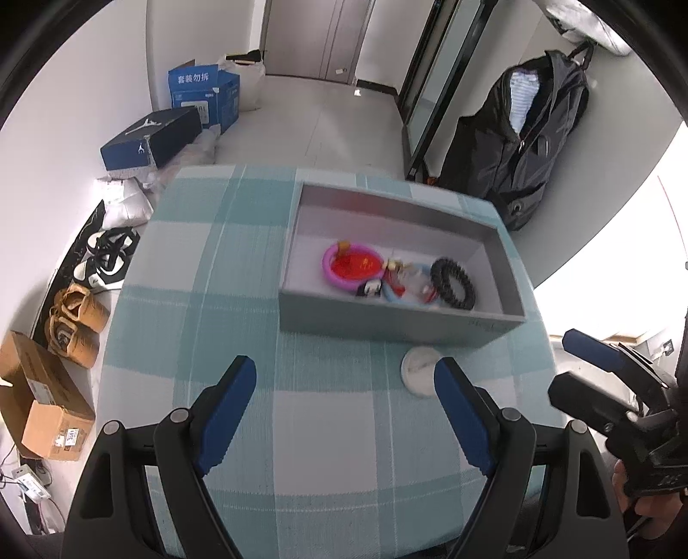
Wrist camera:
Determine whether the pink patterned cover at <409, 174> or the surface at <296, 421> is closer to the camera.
I can't find the pink patterned cover in this picture.
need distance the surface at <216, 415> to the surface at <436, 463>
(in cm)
roughly 17.0cm
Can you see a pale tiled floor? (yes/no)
yes
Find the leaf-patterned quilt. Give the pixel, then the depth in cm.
I can't spot any leaf-patterned quilt.
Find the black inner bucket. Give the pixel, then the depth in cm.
I don't see the black inner bucket anywhere in the frame.
